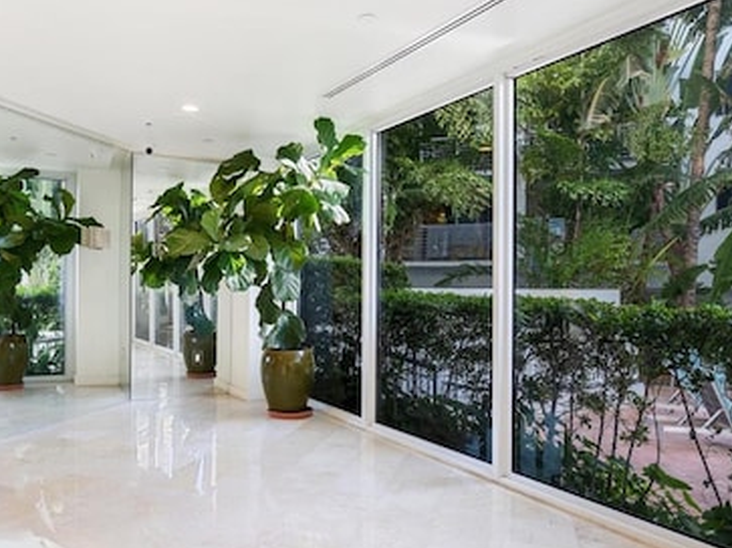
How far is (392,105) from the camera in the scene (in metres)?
5.45

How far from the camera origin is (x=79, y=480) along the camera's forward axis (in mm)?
4017

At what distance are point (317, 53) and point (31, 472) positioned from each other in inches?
134

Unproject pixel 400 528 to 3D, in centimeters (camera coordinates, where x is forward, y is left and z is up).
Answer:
(350, -17, -136)

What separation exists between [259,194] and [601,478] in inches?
143

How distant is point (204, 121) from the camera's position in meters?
5.73

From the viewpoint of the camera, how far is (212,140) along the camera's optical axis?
644cm

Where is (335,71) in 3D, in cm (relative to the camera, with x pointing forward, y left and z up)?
(455, 23, 141)

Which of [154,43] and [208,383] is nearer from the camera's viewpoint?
[154,43]

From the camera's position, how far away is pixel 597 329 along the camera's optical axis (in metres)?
3.93

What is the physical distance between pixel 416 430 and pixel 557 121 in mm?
2613

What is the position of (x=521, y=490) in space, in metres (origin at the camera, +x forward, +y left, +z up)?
(4.22, -0.95, -1.36)

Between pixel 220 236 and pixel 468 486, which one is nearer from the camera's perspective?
pixel 468 486

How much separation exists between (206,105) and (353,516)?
11.2 ft

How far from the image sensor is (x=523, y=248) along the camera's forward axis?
437cm

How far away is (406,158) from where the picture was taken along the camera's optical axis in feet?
18.2

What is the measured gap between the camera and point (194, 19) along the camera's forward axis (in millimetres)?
3511

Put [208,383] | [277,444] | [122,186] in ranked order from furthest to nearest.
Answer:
1. [208,383]
2. [122,186]
3. [277,444]

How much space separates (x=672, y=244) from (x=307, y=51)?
7.79ft

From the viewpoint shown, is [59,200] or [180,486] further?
[59,200]

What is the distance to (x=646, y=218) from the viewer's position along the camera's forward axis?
3.69 m

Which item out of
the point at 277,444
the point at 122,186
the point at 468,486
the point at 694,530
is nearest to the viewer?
the point at 694,530

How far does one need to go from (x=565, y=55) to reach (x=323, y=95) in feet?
6.08
